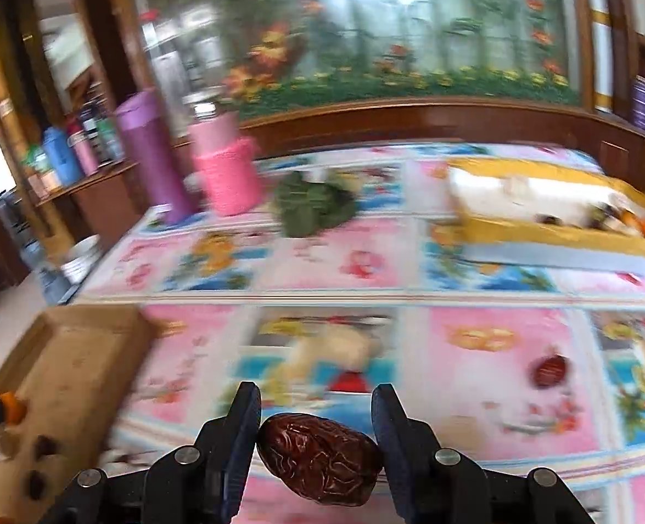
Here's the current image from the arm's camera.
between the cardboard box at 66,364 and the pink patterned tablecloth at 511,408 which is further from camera the cardboard box
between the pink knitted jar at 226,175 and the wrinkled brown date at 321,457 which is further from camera the pink knitted jar
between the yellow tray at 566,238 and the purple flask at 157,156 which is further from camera the purple flask
